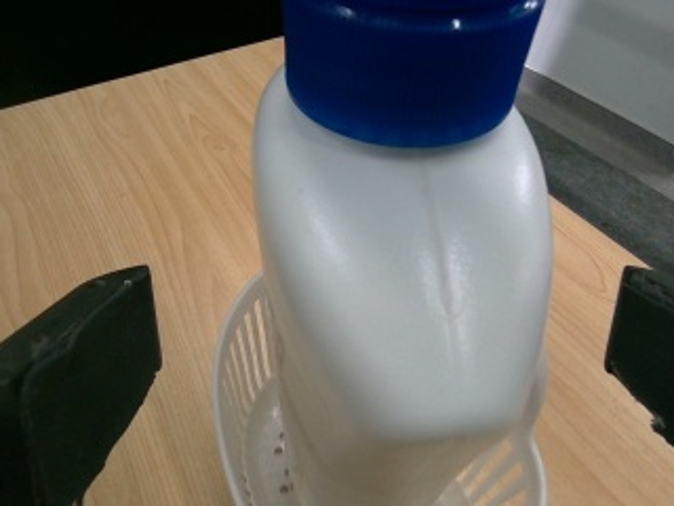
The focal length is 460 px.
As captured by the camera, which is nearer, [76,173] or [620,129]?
[76,173]

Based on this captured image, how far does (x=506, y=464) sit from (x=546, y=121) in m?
1.60

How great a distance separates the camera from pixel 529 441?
0.492 feet

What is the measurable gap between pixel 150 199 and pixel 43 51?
2.785 feet

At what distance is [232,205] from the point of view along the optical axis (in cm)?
35.6

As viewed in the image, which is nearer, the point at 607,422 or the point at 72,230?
the point at 607,422

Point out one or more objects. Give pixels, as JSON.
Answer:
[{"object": "bottle", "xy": [405, 277]}]

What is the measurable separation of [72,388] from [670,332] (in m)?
0.09

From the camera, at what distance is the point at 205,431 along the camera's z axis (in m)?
0.24

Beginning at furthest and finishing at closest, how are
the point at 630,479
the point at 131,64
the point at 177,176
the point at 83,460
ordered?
the point at 131,64 → the point at 177,176 → the point at 630,479 → the point at 83,460

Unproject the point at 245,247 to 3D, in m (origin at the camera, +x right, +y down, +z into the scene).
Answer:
(-0.065, -0.004, 0.328)

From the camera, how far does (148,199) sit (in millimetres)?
359

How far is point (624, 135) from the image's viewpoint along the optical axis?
55.83 inches

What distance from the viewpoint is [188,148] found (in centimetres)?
40.1

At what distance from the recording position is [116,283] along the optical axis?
78 millimetres

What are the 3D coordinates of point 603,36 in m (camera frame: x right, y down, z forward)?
(0.797, -0.646, 1.352)

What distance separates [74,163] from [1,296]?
0.447ft

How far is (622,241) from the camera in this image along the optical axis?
46.34 inches
